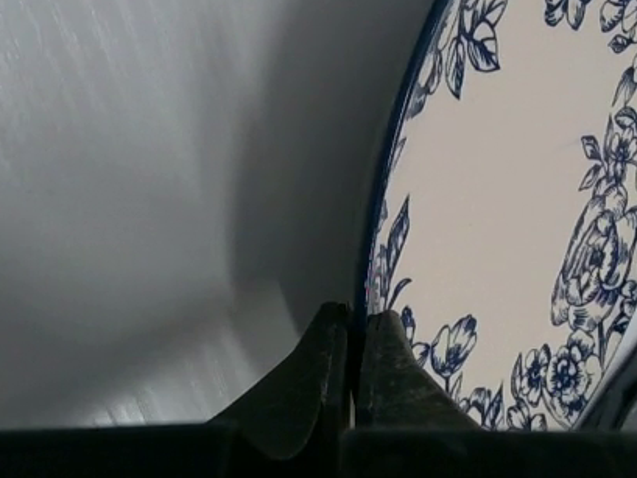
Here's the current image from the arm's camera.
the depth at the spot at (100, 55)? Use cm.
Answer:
It's about 11.8 centimetres away.
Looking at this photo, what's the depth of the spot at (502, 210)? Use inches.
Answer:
Around 7.6 inches.
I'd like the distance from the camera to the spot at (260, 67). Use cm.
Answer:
The spot at (260, 67) sits about 14.0 centimetres away.
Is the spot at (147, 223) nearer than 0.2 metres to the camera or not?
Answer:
yes
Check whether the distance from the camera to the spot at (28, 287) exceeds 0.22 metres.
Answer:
no
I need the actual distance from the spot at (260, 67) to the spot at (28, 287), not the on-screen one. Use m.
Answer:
0.066 metres or so.
